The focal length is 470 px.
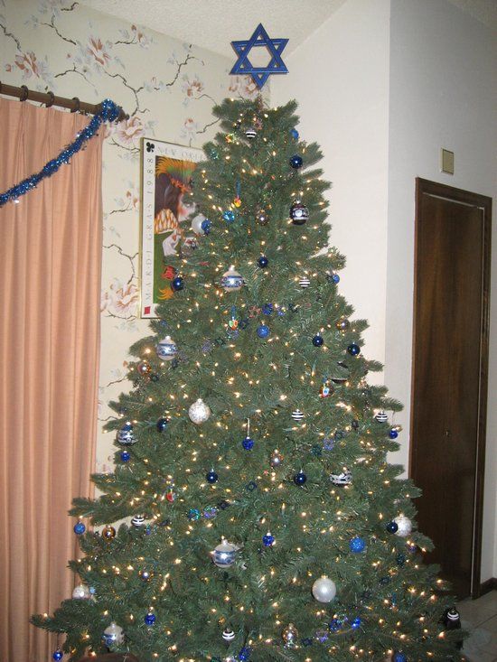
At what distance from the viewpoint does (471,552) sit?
2693 mm

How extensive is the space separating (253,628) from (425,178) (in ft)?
6.87

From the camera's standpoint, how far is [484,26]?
2.66 metres

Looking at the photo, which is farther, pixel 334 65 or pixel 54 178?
pixel 334 65

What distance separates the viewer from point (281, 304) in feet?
5.05

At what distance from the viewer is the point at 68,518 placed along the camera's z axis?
202 cm

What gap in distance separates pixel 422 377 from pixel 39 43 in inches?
91.0

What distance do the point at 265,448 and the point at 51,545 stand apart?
119 centimetres

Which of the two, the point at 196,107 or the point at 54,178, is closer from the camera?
the point at 54,178

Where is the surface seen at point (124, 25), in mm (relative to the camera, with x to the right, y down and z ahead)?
(-588, -1444, 2240)

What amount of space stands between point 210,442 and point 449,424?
161cm

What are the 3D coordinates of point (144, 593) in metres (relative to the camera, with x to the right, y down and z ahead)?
(-0.33, 0.84, 1.51)

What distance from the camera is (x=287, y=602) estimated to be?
1.40 metres

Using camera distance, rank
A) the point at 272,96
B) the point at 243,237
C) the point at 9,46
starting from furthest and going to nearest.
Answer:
1. the point at 272,96
2. the point at 9,46
3. the point at 243,237

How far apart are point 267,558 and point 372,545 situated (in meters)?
0.41

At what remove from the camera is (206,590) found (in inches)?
57.9

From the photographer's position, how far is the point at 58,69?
2045mm

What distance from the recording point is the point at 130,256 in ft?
7.59

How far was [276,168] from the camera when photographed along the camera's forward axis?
1.61m

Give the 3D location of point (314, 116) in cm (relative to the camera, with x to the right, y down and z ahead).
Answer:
(36, -117, 257)

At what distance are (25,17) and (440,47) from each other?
195 cm

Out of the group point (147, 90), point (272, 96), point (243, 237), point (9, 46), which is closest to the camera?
point (243, 237)

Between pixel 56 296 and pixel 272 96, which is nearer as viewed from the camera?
pixel 56 296
